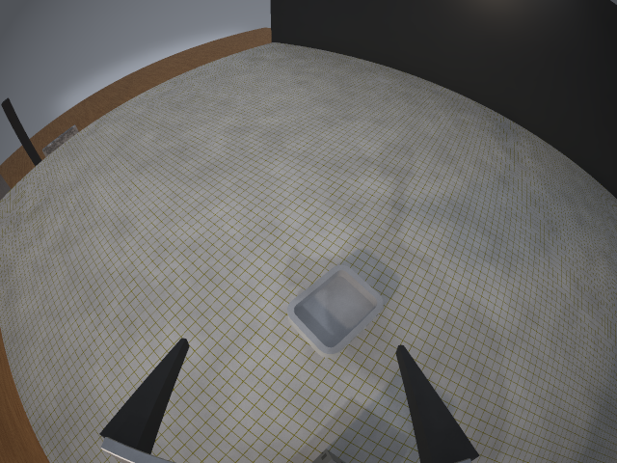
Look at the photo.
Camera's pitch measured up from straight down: 37°
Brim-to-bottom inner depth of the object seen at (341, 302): 13 mm
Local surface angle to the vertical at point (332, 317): 90°
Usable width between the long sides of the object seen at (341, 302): 51 mm
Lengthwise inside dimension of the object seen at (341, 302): 65 mm
